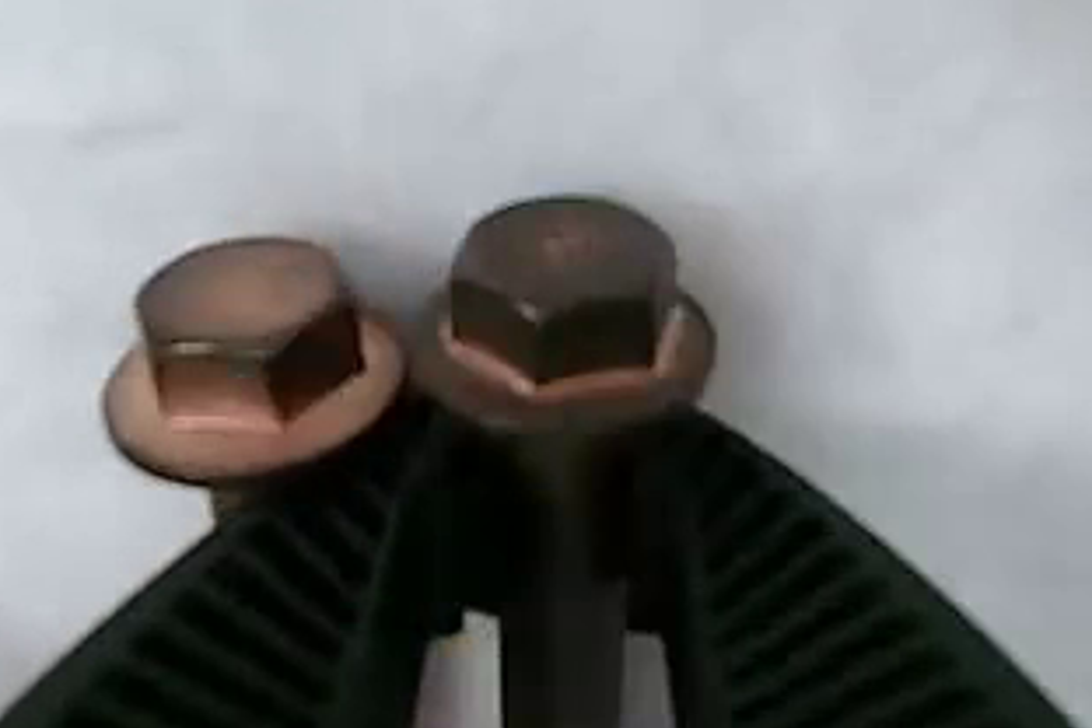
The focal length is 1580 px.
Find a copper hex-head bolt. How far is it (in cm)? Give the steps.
Position in the image: (257, 365)
Opposite edges: (107, 403), (370, 315)
Apparent span = √((370 − 107)² + (403 − 315)²) = 277 px
Real span ≈ 1.9 cm
Depth = focal length × real span ÷ apparent span = 1580 × 1.9 ÷ 277 = 10.8 cm
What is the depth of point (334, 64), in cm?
11.8
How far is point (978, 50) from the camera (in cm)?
11.5
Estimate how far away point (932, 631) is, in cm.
10.2
